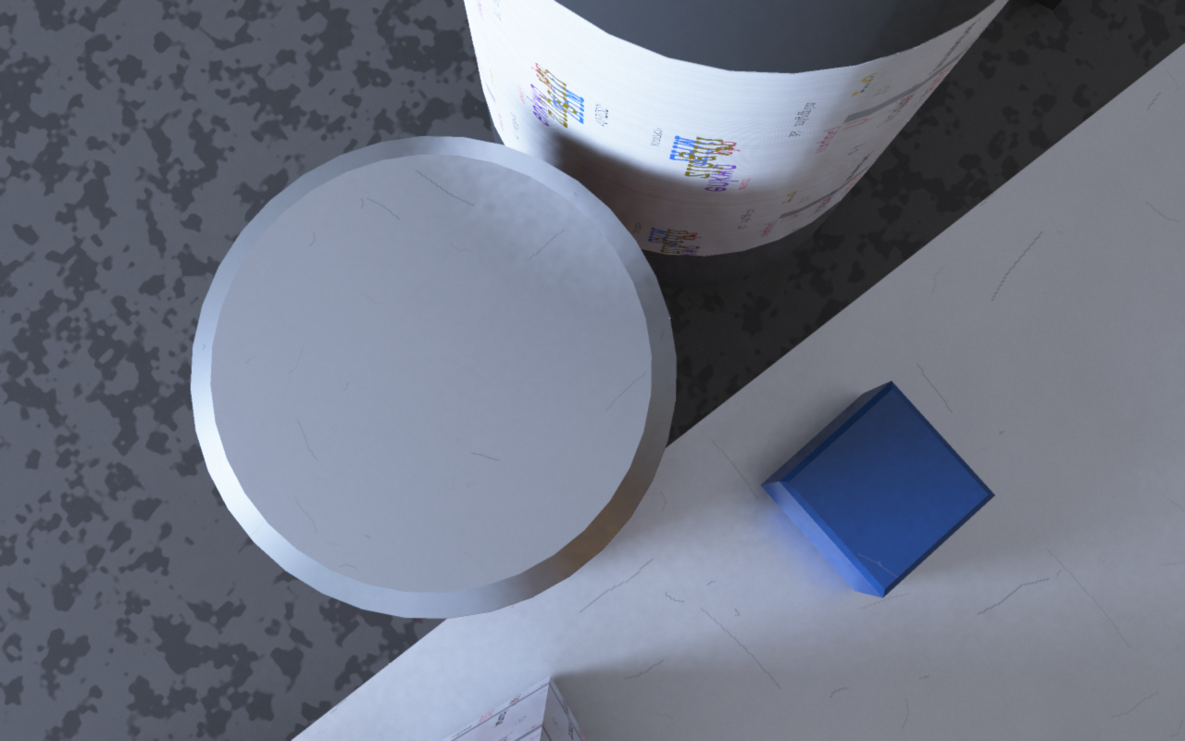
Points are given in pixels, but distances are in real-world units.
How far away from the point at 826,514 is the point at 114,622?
160 mm

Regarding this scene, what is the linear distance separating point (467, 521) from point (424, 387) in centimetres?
2.1

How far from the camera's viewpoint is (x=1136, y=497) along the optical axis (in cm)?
31.7

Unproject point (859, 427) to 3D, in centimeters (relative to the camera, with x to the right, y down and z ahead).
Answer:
(5.5, 1.2, 28.6)

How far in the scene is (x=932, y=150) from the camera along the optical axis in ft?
1.068

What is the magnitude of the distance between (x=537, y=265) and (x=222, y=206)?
13.8cm

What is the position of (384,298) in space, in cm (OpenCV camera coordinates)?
(-3.1, -1.1, 20.9)

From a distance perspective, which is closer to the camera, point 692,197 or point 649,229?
point 692,197

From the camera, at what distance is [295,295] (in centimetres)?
20.8

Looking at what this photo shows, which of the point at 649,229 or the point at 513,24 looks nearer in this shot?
the point at 513,24

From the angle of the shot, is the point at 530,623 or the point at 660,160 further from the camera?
the point at 530,623

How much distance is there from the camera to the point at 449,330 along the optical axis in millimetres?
208

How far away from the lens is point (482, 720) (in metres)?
0.300

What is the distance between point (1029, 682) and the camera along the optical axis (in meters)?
0.312

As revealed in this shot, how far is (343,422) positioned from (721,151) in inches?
2.71

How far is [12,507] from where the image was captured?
31.4 cm

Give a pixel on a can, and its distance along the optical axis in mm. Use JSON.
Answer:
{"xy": [433, 377], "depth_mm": 207}

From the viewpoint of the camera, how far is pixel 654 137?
20.1 cm
